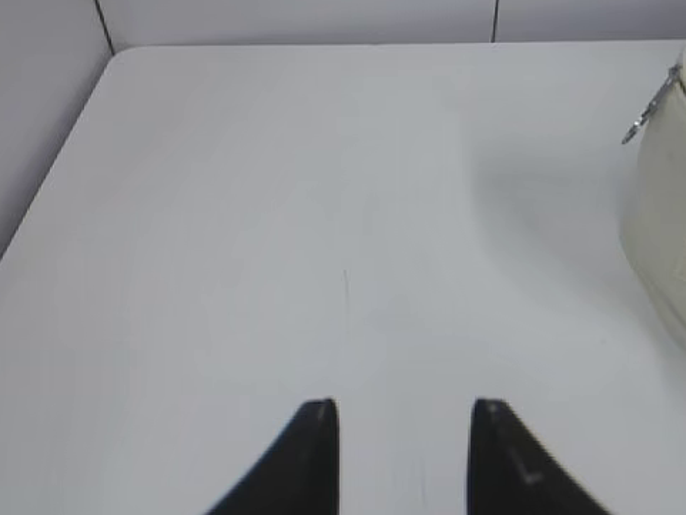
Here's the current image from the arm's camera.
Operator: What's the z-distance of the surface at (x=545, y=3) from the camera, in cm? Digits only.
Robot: 70.2
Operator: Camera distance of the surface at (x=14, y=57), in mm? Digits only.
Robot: 569
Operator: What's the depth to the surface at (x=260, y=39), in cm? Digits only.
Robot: 73.0
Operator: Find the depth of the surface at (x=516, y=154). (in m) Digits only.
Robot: 0.568
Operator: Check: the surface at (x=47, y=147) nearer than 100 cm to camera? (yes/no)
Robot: Yes.
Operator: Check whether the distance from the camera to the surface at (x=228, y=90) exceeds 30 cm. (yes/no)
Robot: Yes.
